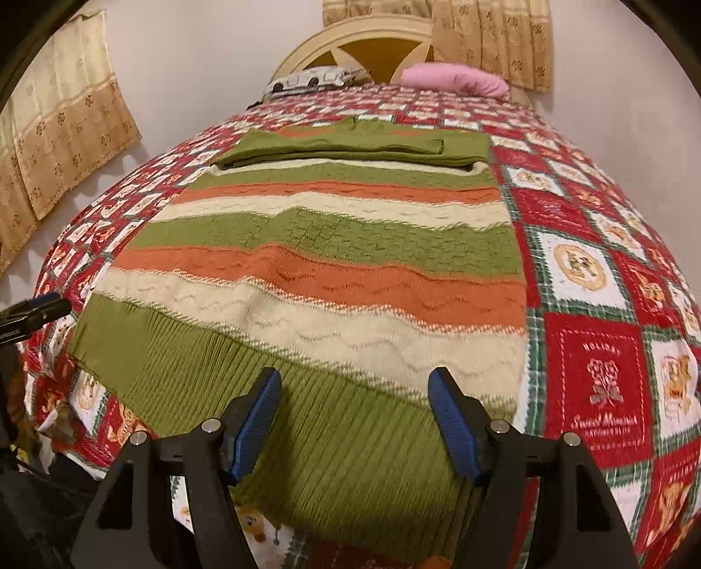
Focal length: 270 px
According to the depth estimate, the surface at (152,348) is 149 mm from the camera.
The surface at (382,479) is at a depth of 91 mm.
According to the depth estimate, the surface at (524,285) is 138 mm from the camera.
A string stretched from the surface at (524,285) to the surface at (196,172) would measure 564 mm.
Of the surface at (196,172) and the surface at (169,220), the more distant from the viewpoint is the surface at (196,172).
